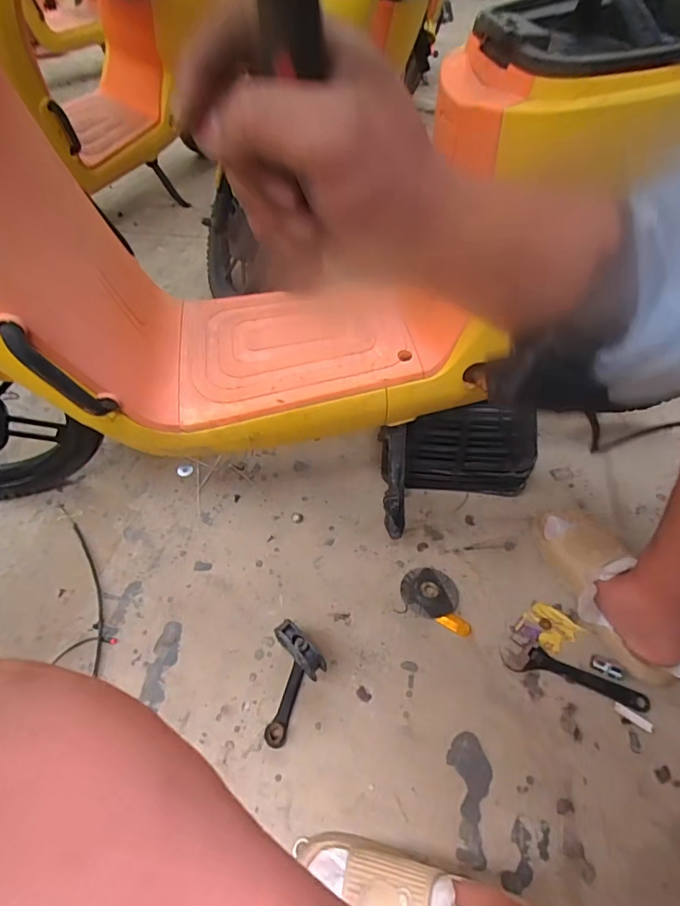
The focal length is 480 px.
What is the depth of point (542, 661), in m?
0.67
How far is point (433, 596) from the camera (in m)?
0.76
